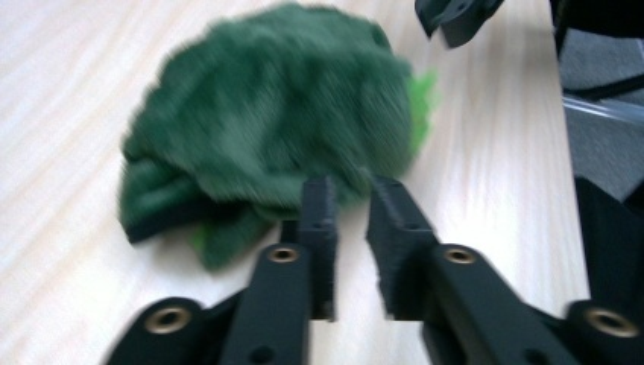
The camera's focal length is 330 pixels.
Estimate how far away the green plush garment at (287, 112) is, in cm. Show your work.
Actual size: about 14.9 cm
Endpoints: (120, 192), (398, 59)
Size in the image = sqrt((398 - 120)^2 + (192 - 59)^2) = 308 px
Depth = focal length * actual size / size in the image = 330 * 14.9 / 308 = 16.0 cm
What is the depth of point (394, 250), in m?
0.080
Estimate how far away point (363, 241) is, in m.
0.182
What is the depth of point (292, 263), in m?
0.070
